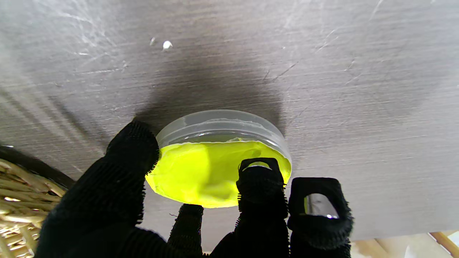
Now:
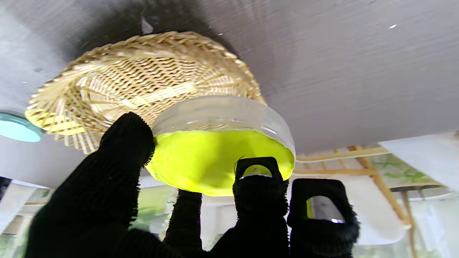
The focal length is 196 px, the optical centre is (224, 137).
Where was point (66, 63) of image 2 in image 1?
out of view
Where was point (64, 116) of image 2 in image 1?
out of view
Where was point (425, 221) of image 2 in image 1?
out of view
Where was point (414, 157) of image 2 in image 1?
out of view
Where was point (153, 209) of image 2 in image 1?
out of view
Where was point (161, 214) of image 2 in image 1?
out of view
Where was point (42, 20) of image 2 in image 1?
out of view
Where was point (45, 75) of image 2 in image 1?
out of view
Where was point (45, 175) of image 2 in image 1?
out of view
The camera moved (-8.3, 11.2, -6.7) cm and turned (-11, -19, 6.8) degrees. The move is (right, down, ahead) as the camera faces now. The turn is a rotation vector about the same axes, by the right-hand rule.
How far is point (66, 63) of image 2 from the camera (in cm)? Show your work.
Same point in image 1: out of view, so can't triangulate
Depth by eye ≈ 26.3 cm
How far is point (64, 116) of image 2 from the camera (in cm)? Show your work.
Same point in image 1: out of view, so can't triangulate
Depth by eye ≈ 27.7 cm
